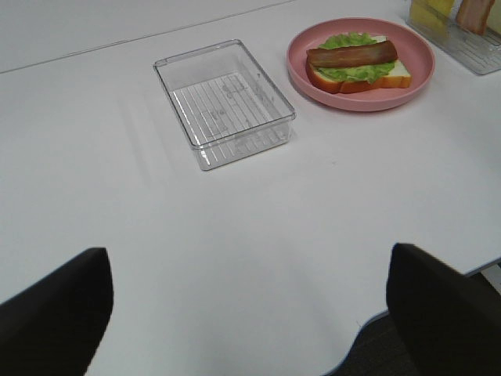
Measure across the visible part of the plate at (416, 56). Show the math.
Physical span: about 20.4 cm
Edges: (287, 64), (434, 64)
Span in pixels = 434 - 287 = 147 px
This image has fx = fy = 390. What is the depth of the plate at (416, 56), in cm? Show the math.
Depth = focal length * physical span / span in pixels = 390 * 20.4 / 147 = 54.1 cm
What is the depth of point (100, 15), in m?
0.743
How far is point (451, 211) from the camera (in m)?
0.420
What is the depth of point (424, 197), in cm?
43.4
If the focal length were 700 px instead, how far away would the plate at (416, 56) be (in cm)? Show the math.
Depth = focal length * physical span / span in pixels = 700 * 20.4 / 147 = 97.1 cm
